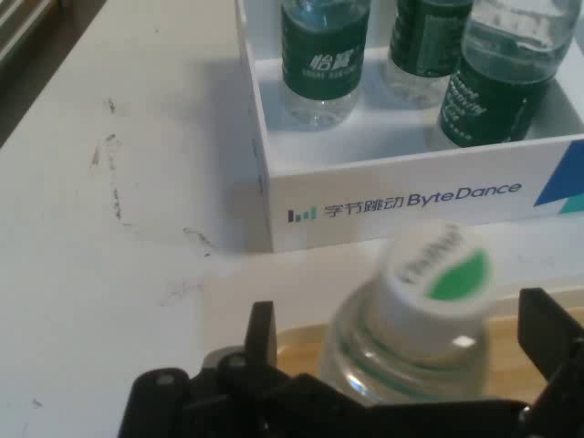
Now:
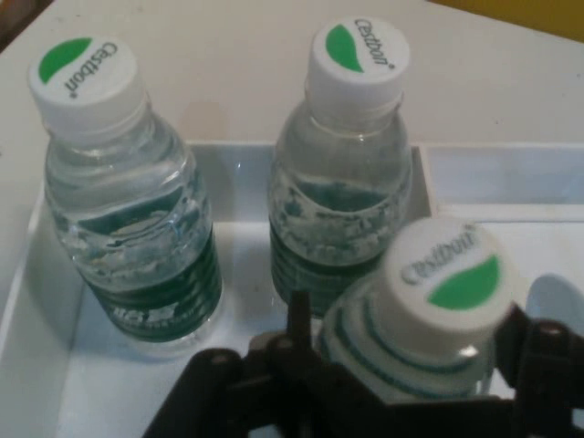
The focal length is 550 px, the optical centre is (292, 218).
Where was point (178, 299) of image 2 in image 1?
[353, 46]
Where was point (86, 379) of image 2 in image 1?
[275, 144]
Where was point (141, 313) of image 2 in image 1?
[331, 58]
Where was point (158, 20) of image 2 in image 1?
out of view
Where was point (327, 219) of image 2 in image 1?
out of view
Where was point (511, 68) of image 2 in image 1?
out of view
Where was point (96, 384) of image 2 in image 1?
[283, 146]
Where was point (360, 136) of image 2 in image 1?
out of view
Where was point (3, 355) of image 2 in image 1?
[257, 80]
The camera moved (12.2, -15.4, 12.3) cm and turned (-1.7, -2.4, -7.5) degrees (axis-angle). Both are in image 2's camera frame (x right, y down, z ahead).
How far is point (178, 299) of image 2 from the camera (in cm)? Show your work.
In image 1: (353, 46)
Lens distortion: small
Corrected for the turn = (353, 46) rotated by (1.7, 2.4, 7.5) degrees = (401, 38)
Parallax in y = 38 - 299 = -261 px
Pixels from centre = 38 - 218 = -180 px
Depth = (focal length * move down - pixels from centre * move ahead) / parallax = (550 * (-15.4) - (-180) * 12.3) / (-261) = (-8470 - (-2214)) / (-261) = -6256 / (-261) = 24.0 cm
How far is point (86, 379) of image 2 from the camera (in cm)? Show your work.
In image 1: (275, 144)
Lens distortion: small
Corrected for the turn = (275, 144) rotated by (1.7, 2.4, 7.5) degrees = (309, 127)
Parallax in y = 127 - 379 = -252 px
Pixels from centre = 127 - 218 = -91 px
Depth = (focal length * move down - pixels from centre * move ahead) / parallax = (550 * (-15.4) - (-91) * 12.3) / (-252) = (-8470 - (-1119.3)) / (-252) = -7350.7 / (-252) = 29.2 cm
